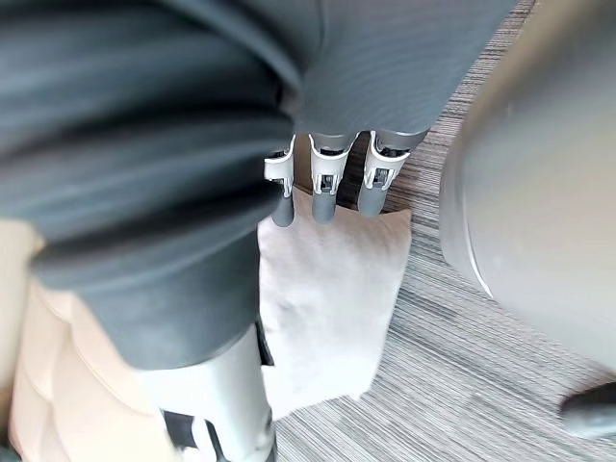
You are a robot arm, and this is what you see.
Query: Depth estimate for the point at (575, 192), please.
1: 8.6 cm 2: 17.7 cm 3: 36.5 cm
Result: 1
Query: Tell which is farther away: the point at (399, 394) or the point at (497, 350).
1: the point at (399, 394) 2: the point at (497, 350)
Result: 1
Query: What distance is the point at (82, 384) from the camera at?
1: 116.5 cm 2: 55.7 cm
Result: 2
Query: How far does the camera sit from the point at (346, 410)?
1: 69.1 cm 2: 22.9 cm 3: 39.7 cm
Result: 1
